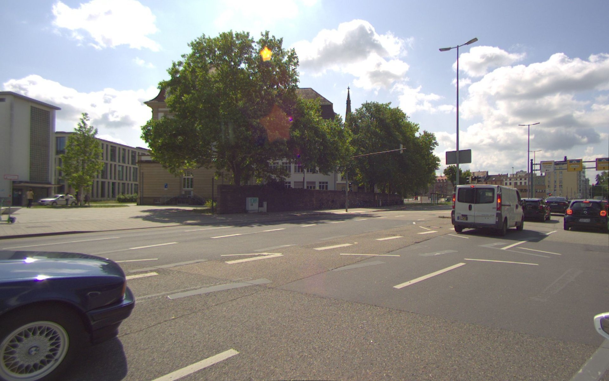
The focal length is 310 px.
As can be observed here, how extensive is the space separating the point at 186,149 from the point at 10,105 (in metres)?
27.5

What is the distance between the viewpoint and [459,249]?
28.2 ft

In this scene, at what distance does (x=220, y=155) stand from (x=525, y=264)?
27031mm

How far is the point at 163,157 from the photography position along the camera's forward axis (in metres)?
27.6

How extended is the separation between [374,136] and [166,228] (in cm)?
3961

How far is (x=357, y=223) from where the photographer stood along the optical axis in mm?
15909

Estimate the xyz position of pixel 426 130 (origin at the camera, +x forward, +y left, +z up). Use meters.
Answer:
(56.04, -21.44, 10.71)

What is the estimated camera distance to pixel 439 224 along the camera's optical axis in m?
15.7

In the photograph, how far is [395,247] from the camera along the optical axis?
8.74 metres

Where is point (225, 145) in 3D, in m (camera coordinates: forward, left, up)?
(26.88, 7.03, 3.90)

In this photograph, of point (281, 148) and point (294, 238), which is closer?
point (294, 238)

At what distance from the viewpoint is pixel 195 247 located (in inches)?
341

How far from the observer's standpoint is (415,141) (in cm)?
5735

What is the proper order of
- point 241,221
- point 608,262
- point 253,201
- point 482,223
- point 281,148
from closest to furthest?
point 608,262
point 482,223
point 241,221
point 281,148
point 253,201

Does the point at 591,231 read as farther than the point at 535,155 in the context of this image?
No

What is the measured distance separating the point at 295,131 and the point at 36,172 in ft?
124

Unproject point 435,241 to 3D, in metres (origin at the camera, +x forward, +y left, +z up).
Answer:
(9.93, -4.08, -1.48)

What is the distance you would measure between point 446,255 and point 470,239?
3.45 metres

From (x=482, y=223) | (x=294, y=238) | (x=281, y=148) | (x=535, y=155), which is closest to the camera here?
(x=294, y=238)

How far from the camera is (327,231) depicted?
12.4m

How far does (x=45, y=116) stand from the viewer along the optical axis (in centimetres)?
4192

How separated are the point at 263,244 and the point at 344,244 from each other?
7.69 ft

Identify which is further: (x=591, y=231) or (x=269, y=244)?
(x=591, y=231)
